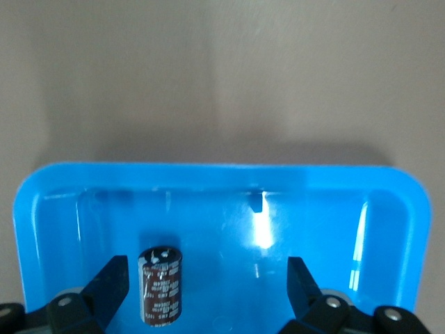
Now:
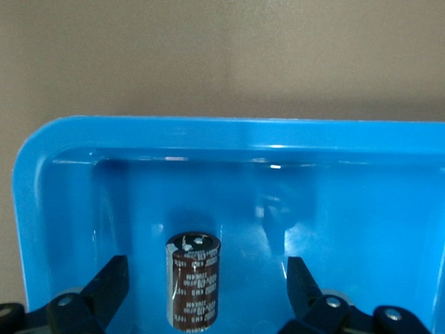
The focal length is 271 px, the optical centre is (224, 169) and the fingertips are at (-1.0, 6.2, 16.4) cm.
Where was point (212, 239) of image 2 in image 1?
[175, 253]
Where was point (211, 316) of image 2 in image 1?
[175, 313]
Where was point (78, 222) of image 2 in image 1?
[67, 240]
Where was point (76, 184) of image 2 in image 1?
[65, 210]
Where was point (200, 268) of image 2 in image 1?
[165, 276]
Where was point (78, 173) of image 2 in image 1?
[66, 203]
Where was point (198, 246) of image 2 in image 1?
[163, 259]
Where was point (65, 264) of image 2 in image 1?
[57, 273]
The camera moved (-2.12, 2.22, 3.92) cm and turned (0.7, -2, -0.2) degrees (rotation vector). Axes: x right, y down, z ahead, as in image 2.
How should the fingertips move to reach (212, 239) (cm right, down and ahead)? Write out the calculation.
In image 1: (175, 253)
Lens distortion: small
Corrected for the turn = (175, 253) rotated by (-0.7, 2, 0.2) degrees = (184, 256)
Parallax in x = 184 - 212 = -28 px
Pixels from centre = 184 - 224 = -40 px
Depth = (focal length * move right - pixels from centre * move ahead) / parallax = (271 * (-2.12) - (-40) * 3.92) / (-28) = (-574.52 - (-156.8)) / (-28) = -417.72 / (-28) = 14.9 cm
Right of the camera = (x - centre x) * depth / focal length = (212 - 224) * 14.9 / 271 = -0.7 cm
Down from the camera = (y - centre y) * depth / focal length = (239 - 169) * 14.9 / 271 = 3.8 cm
From the fingertips = (right, down, depth) - fingertips = (-0.7, 3.8, 14.9) - (-1.0, 6.2, 16.4) = (0.3, -2.4, -1.5) cm
If I closed now, would that point be between the fingertips? no
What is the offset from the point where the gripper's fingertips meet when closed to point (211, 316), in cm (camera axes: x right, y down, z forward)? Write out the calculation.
In image 1: (175, 313)
Lens distortion: small
Corrected for the turn = (175, 313) rotated by (-0.7, 2, 0.2) degrees = (184, 316)
Parallax in x = 184 - 211 = -27 px
Pixels from centre = 184 - 224 = -40 px
Depth = (focal length * move right - pixels from centre * move ahead) / parallax = (271 * (-2.12) - (-40) * 3.92) / (-27) = (-574.52 - (-156.8)) / (-27) = -417.72 / (-27) = 15.5 cm
Right of the camera = (x - centre x) * depth / focal length = (211 - 224) * 15.5 / 271 = -0.7 cm
Down from the camera = (y - centre y) * depth / focal length = (316 - 169) * 15.5 / 271 = 8.4 cm
From the fingertips = (right, down, depth) - fingertips = (-0.7, 8.4, 15.5) - (-1.0, 6.2, 16.4) = (0.3, 2.2, -0.9) cm
If I closed now, would that point be between the fingertips? no
